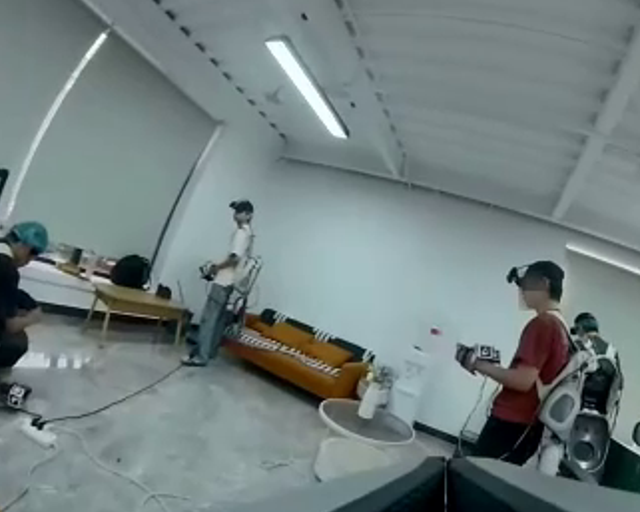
In the actual world, pixel (178,222) is how far from pixel (331,206)? Answer: They're about 1.92 m apart.
Which object has the greater depth, pixel (286,168) or pixel (178,222)? Answer: That would be pixel (286,168).
I'd like to know which is nearer the camera: pixel (379,425) or pixel (331,206). Answer: Going with pixel (379,425).
Give me the difference in range between pixel (278,383) and pixel (359,463), the first being farther. Answer: Just about 1.69 m.
If I'm looking through this camera, how far away is pixel (535,325)? Answer: That's 0.98 m.
How far from pixel (359,463) is pixel (379,425)? Answer: About 0.29 m, straight-line.
Please compute the straight-line distance between pixel (286,168) and pixel (535,325). Answer: 4.25 m or so.
